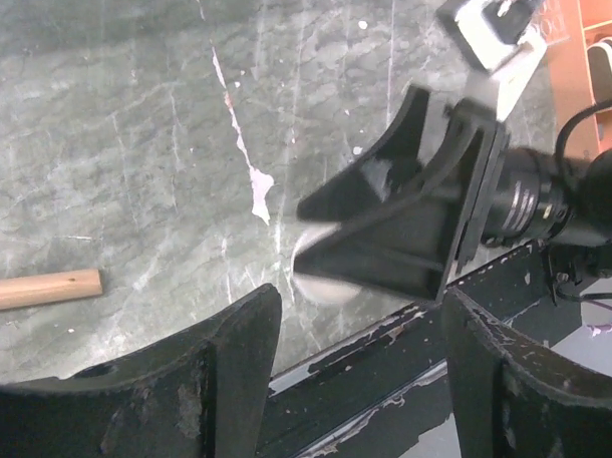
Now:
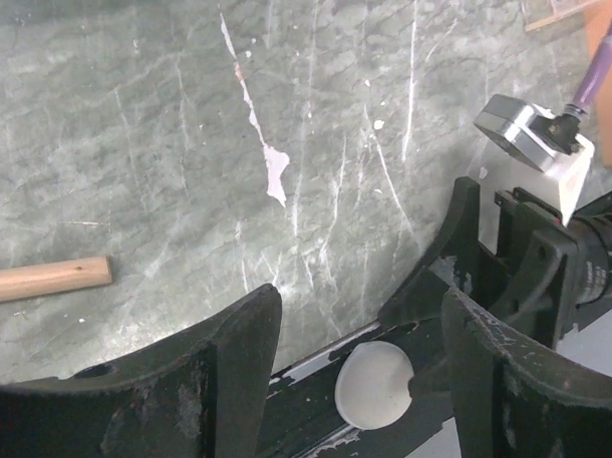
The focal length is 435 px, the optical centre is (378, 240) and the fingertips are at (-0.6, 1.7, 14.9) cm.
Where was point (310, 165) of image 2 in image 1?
[293, 187]
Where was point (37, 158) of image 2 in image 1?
[37, 176]
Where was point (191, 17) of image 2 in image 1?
[185, 50]
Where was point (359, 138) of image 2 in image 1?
[339, 163]
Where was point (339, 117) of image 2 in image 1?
[321, 143]
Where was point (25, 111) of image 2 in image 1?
[28, 133]
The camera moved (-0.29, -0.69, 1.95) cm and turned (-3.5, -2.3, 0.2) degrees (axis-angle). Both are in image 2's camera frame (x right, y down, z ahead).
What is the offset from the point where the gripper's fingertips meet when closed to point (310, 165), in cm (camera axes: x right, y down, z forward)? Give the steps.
Match in image 1: (293, 187)
Lens distortion: small
Corrected for the turn = (293, 187) rotated by (3.5, 2.3, -0.2) degrees = (310, 161)
Disparity in y = 161 − 165 = -4 px, too small to triangulate
Depth ≈ 28.2 cm
Right of the camera = (x − centre x) × depth / focal length = (310 − 378) × 28.2 / 435 = -4.4 cm
Down from the camera = (y − centre y) × depth / focal length = (165 − 240) × 28.2 / 435 = -4.9 cm
From the fingertips = (right, down, depth) − fingertips = (-4.4, -4.9, 28.2) − (-0.6, 1.7, 14.9) = (-3.8, -6.6, 13.3) cm
Between the fingers? no
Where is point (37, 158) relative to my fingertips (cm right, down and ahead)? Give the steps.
Match in image 1: (37, 176)
Lens distortion: small
Corrected for the turn = (37, 176) rotated by (3.5, 2.3, -0.2) degrees = (61, 152)
Disparity in x = 61 − 37 = 24 px
Pixels from centre = 61 − 378 = -317 px
Depth = (focal length × move right − pixels from centre × move ahead) / disparity = (435 × (-0.29) − (-317) × 1.95) / 24 = (-126.15 − (-618.15)) / 24 = 492 / 24 = 20.5 cm
Right of the camera ≈ -16.3 cm
Down from the camera ≈ -3.9 cm
From the fingertips = (right, down, depth) − fingertips = (-16.3, -3.9, 20.5) − (-0.6, 1.7, 14.9) = (-15.7, -5.6, 5.6) cm
Between the fingers? no
